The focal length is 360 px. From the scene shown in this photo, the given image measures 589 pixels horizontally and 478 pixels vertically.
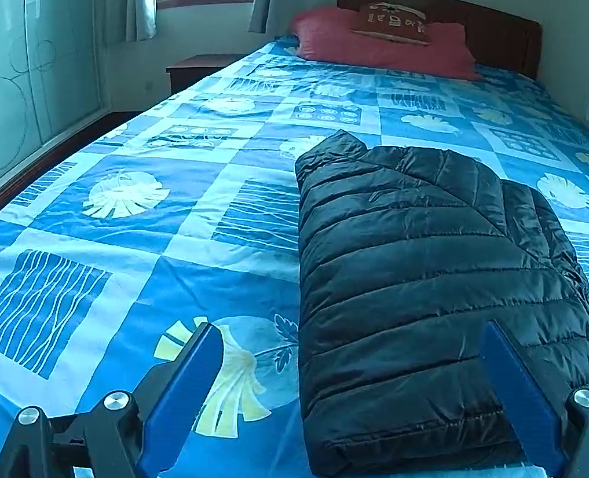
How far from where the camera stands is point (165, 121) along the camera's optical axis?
2.354 feet

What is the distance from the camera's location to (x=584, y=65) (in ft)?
3.126

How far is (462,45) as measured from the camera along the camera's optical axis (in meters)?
1.333

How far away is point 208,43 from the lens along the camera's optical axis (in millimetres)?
1839

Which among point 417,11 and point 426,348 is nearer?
point 426,348

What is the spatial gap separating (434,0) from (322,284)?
6.004 feet

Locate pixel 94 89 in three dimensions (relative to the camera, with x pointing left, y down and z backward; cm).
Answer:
(149.7, -104.0, -210.0)

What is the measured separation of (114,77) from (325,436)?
2607mm

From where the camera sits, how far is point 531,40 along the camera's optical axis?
135.6 cm

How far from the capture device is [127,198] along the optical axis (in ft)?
1.525

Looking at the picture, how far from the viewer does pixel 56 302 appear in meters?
0.313

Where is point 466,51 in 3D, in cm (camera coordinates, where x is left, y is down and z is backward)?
(-75.9, -86.9, -131.5)

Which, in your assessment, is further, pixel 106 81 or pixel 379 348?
pixel 106 81

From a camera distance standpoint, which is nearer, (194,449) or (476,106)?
(194,449)

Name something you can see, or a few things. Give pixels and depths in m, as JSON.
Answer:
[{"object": "blue patterned bedspread", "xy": [116, 248], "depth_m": 0.385}, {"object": "black quilted puffer jacket", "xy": [434, 294], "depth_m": 0.227}]

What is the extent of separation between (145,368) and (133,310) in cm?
7.0

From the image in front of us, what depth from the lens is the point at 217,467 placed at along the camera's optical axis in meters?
0.203

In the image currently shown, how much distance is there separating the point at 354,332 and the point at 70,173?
0.548 metres
